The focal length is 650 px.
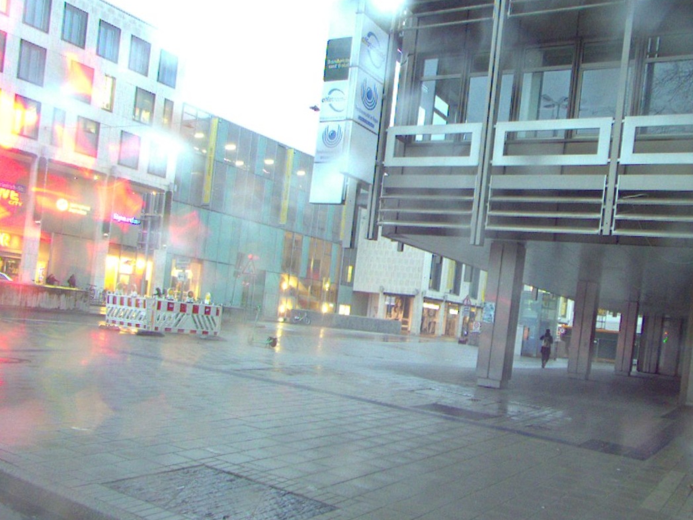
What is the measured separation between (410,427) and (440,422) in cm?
73

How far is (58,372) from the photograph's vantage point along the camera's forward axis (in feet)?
33.9

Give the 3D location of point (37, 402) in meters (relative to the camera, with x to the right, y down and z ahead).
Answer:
(-3.51, 1.58, 7.76)

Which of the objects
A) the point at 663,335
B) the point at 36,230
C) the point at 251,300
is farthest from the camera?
the point at 36,230

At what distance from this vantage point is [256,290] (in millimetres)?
25970

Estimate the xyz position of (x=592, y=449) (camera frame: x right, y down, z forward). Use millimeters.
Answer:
(3201, 2356, 8024)

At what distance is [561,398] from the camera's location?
42.9 feet

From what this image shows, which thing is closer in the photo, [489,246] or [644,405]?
[644,405]

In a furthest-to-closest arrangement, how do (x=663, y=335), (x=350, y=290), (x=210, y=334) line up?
(x=350, y=290)
(x=663, y=335)
(x=210, y=334)

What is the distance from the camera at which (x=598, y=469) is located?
6782 mm

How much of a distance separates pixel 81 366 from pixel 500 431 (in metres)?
6.98

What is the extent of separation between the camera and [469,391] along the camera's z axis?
43.2ft

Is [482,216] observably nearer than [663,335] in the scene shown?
Yes

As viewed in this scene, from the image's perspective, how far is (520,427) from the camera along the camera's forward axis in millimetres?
9097

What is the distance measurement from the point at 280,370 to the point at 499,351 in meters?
4.65

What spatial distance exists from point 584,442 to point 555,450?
1.10 metres

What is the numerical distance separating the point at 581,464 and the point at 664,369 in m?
28.9

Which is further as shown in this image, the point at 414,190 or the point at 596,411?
the point at 414,190

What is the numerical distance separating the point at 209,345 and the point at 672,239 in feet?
46.1

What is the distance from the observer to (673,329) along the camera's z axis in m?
32.2

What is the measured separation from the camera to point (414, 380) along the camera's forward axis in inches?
553

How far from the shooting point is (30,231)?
47598 millimetres

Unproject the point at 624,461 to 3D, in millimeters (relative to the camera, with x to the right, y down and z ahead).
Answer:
(3360, 2319, 7387)
